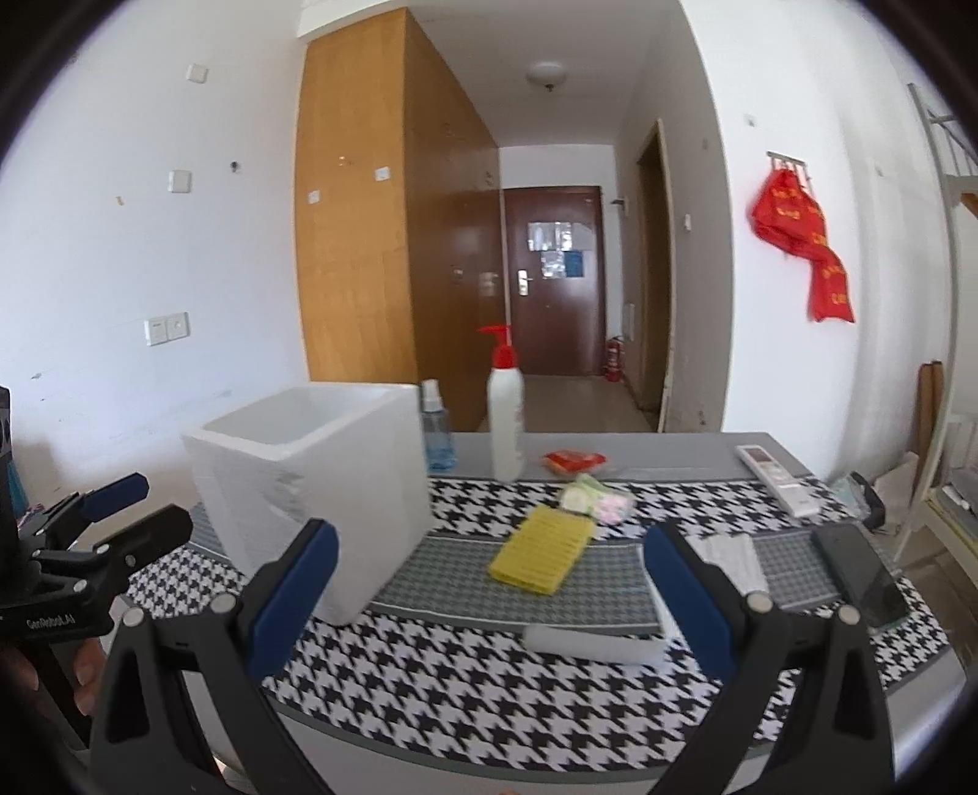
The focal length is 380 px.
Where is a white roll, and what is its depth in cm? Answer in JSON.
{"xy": [593, 643], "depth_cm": 23.2}
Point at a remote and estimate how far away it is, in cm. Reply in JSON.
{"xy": [777, 477], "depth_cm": 38.5}
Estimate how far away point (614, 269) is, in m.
3.505
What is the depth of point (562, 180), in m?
3.280
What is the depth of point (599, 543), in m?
0.359
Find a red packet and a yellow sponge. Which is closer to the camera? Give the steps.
Red packet: at (575, 459), depth ≈ 48.8 cm
Yellow sponge: at (544, 551), depth ≈ 33.7 cm
Depths: 33.7 < 48.8
Closer to the camera: yellow sponge
